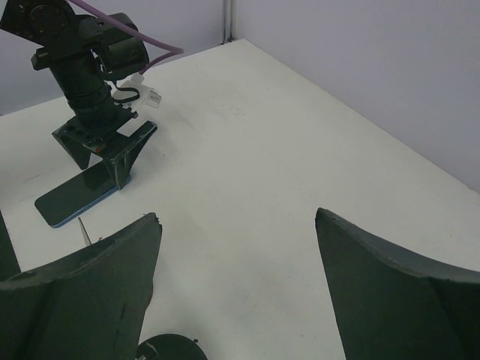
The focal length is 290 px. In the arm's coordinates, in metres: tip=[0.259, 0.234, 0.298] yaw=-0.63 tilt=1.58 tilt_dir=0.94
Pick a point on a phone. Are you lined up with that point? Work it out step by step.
Phone: pixel (61, 205)
Spot straight below the gripper: (225, 342)
Gap right in the image ≈ -0.272 m
Gap up in the image ≈ 0.190 m
Image right, in the arm's axes = (cos(yaw), sin(yaw)) = (cos(-0.63), sin(-0.63)) = (0.808, -0.589)
Image up, in the arm's axes = (-sin(yaw), cos(yaw)) = (0.589, 0.808)
Move = gap right × image right + gap up × image up = -0.272 × (0.808, -0.589) + 0.190 × (0.589, 0.808) = (-0.108, 0.314) m
Goal = tip + move = (0.259, 0.234) + (-0.108, 0.314) = (0.151, 0.548) m
Length of the move = √((-0.108)² + 0.314²) = 0.332 m
Lined up (within 0.02 m)? 0.332 ≥ 0.02, so no
